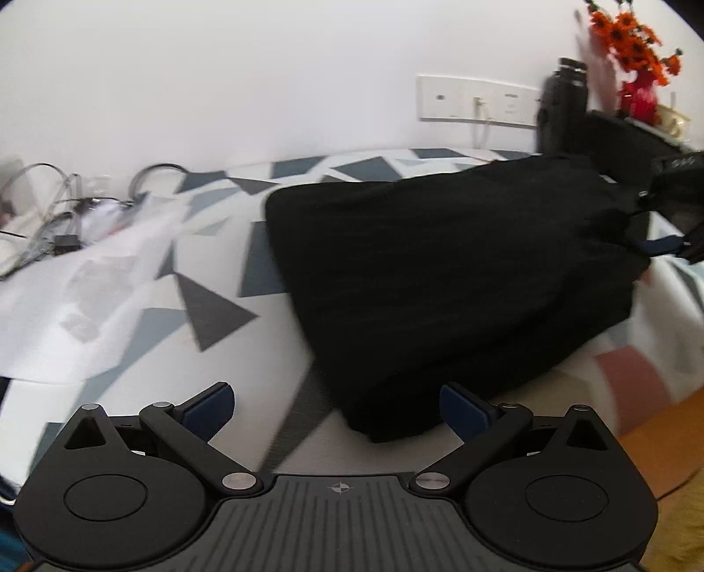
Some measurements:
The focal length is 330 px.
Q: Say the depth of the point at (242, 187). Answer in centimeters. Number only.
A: 49.3
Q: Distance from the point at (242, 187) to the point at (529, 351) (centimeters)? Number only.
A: 46.8
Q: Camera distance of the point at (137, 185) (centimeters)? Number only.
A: 56.8
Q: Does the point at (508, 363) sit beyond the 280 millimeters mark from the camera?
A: No.
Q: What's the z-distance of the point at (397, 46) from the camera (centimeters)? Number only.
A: 45.2
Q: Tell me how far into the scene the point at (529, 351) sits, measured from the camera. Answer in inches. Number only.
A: 6.8
